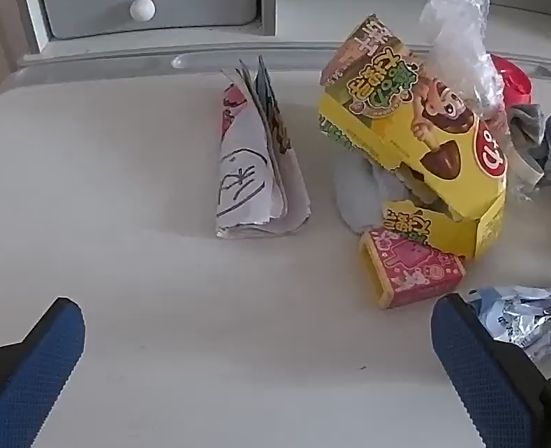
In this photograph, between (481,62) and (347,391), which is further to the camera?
(481,62)

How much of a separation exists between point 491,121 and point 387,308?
14.6cm

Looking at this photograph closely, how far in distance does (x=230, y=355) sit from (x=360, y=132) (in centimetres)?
13.9

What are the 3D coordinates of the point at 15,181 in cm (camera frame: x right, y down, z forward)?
(-19.2, -2.8, 27.5)

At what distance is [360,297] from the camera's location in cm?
23.3

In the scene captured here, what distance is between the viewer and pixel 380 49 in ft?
0.777

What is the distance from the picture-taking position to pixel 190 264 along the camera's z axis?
0.242 m

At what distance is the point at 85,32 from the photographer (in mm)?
397

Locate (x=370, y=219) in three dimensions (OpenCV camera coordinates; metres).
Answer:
(0.056, -0.002, 0.248)

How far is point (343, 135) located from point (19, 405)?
0.693 feet

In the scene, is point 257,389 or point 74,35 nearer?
point 257,389

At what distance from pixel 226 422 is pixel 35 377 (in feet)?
0.418

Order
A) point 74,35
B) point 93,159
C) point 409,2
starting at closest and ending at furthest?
1. point 93,159
2. point 74,35
3. point 409,2

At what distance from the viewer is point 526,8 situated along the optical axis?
531 millimetres

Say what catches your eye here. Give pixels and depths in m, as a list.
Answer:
- tabletop (126, 285): 0.231 m

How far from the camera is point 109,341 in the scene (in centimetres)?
21.0

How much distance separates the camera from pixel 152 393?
19.5 cm

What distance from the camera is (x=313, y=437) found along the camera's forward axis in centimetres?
18.5
